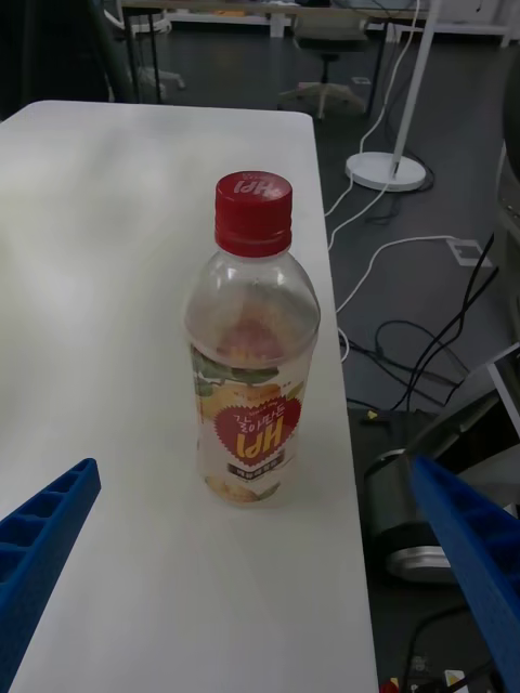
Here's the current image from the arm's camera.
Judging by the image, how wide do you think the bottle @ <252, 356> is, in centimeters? Somewhere near 6.1 centimeters.
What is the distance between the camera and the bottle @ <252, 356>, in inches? Roughly 7.4 inches from the viewpoint.
